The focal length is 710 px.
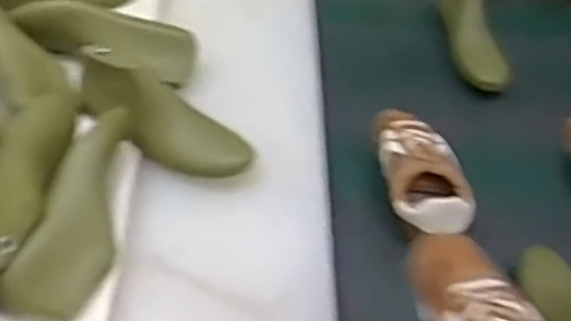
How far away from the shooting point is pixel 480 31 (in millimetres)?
1161

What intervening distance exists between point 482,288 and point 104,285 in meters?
0.377

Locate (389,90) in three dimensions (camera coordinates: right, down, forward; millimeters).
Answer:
(169, -113, 1163)

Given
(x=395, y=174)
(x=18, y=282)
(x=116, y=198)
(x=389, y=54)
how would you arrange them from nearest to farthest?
(x=18, y=282) → (x=116, y=198) → (x=395, y=174) → (x=389, y=54)

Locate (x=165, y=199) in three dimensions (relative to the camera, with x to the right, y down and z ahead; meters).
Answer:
(-0.136, 0.045, 0.808)

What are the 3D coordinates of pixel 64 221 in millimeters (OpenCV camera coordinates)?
(-226, 63, 729)

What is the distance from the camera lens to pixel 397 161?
2.990 feet

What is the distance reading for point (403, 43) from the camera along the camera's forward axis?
48.76 inches

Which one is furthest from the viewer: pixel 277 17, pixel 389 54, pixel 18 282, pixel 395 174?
pixel 389 54

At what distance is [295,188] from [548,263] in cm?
30.7

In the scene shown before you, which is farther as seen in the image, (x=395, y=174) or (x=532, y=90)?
(x=532, y=90)

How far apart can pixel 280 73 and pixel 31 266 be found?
46.5 cm

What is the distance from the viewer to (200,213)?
0.799 metres

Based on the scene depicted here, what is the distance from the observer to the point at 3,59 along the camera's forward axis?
2.897 ft

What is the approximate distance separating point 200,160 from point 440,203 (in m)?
0.288

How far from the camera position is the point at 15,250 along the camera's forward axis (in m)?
0.686

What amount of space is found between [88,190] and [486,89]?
625 millimetres

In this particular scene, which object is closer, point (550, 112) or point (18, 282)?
point (18, 282)

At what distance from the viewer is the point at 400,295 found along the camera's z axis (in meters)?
0.795

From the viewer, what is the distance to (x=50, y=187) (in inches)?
29.03

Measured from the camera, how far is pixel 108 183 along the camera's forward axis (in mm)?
783

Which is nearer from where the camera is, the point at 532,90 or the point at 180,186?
the point at 180,186

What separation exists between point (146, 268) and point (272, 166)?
21.3 cm
